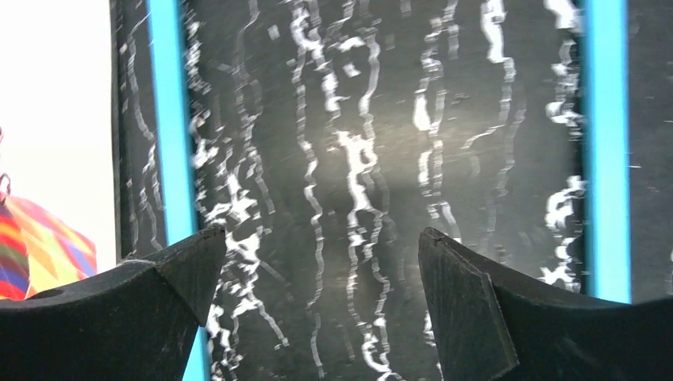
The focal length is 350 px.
Question: Give me the range from the camera to the surface at (629, 203).
A) 6 centimeters
B) 25 centimeters
C) 3 centimeters
D) 13 centimeters
Answer: B

Question: The surface at (245, 75) from the surface at (581, 247), distance?
A) 18 centimeters
B) 29 centimeters
Answer: B

Question: distance from camera to the surface at (312, 83)?
A) 47 centimeters
B) 27 centimeters
Answer: B

Question: In this picture, how far from the camera is the surface at (382, 314)?
A) 40 centimeters
B) 19 centimeters
C) 13 centimeters
D) 28 centimeters
Answer: D

Question: So how far away from us is the surface at (609, 209) in this picture?
A) 24 centimeters
B) 13 centimeters
Answer: A

Question: What is the distance between the camera and the surface at (581, 247)?
A) 8 centimeters
B) 26 centimeters
C) 15 centimeters
D) 5 centimeters
Answer: B

